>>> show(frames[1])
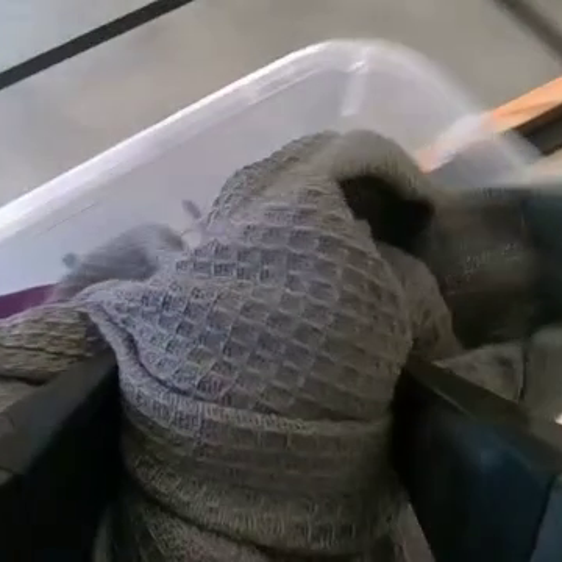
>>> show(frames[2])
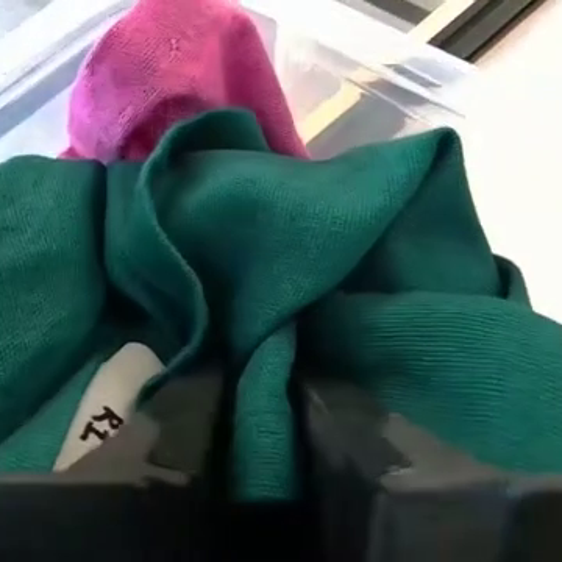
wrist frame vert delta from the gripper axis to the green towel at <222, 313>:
19 mm up
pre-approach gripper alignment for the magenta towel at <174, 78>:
18 mm left, 60 mm up
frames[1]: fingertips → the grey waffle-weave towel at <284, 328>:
32 mm
